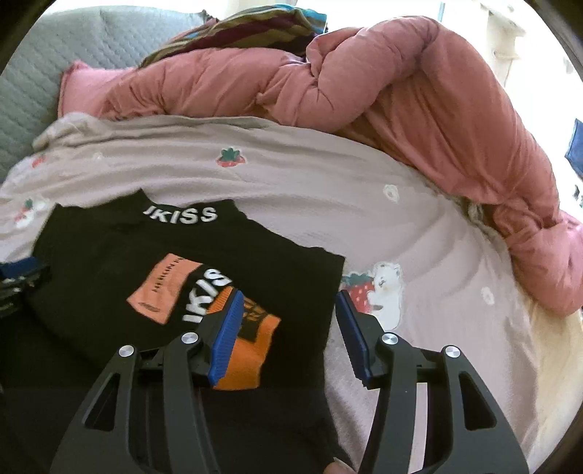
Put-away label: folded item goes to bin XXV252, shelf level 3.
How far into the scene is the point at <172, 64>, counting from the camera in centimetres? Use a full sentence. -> The distance between the lens and the point at <172, 64> is 33.9 centimeters.
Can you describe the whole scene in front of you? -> A black garment with white lettering and orange patches lies on a pale pink sheet decorated with strawberries. A puffy pink quilt is bunched up along the back and right side, with a striped cushion or cloth behind it. Black gripper fingers with blue parts reach in from the bottom and left edges.
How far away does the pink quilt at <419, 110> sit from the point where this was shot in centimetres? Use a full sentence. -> The camera is separated from the pink quilt at <419, 110> by 34.6 centimeters.
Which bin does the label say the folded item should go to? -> The folded item should go to bin XXV252.
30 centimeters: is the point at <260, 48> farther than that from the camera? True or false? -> true
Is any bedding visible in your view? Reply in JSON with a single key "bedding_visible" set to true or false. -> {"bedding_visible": true}
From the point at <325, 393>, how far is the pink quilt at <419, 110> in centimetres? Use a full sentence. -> Measured point to point, the point at <325, 393> and the pink quilt at <419, 110> are 49.8 centimeters apart.
